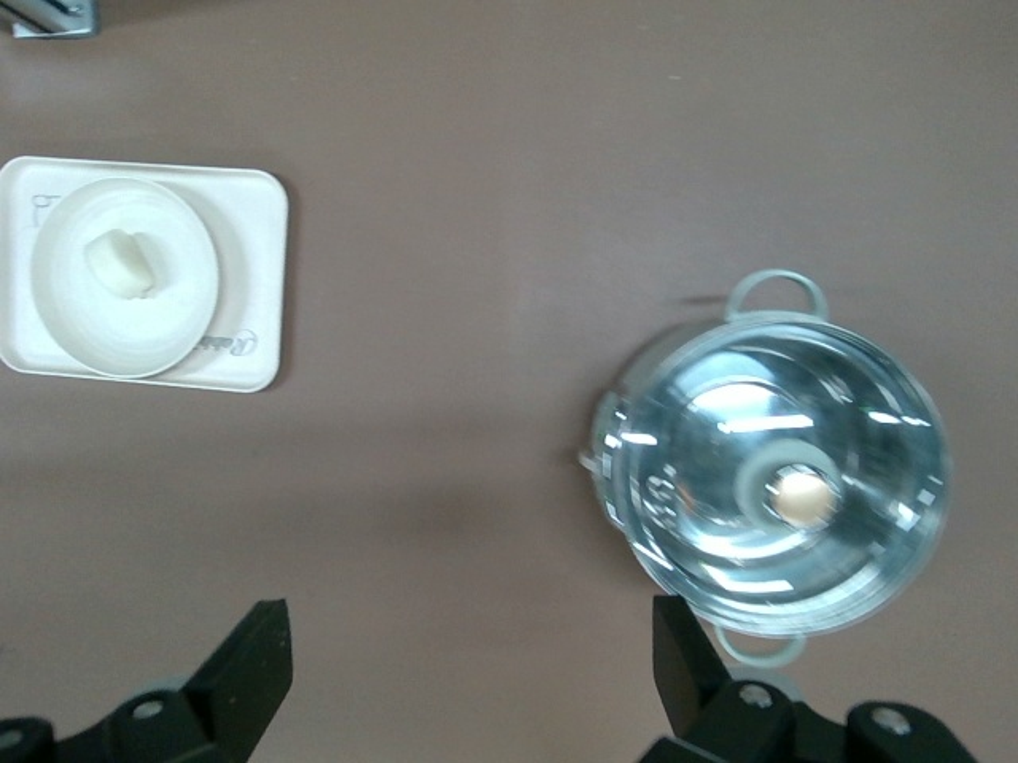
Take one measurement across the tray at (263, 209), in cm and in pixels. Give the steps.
Real size ~ 22.3 cm
Edges: (133, 383), (146, 164)
Size in the image = sqrt((146 - 133)**2 + (383 - 164)**2) = 219 px
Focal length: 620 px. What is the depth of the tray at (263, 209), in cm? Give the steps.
Distance from the camera = focal length * real size / size in the image = 620 * 22.3 / 219 = 63.1 cm
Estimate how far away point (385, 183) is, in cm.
59.9
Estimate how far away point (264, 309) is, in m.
0.62
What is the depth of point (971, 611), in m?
0.58
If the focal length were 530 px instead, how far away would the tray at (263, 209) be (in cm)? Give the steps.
Distance from the camera = focal length * real size / size in the image = 530 * 22.3 / 219 = 54.0 cm
